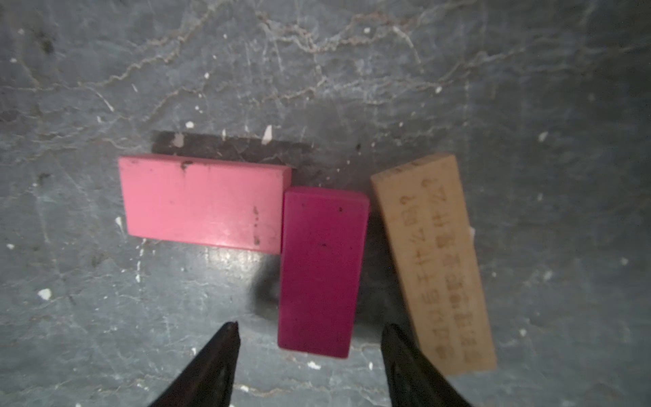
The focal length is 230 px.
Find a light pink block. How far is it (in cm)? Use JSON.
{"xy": [200, 201], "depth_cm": 8.1}
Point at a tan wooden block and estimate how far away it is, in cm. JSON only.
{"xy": [419, 191], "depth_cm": 7.2}
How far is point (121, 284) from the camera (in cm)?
11.2
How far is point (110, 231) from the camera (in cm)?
10.6
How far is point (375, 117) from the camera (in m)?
0.082
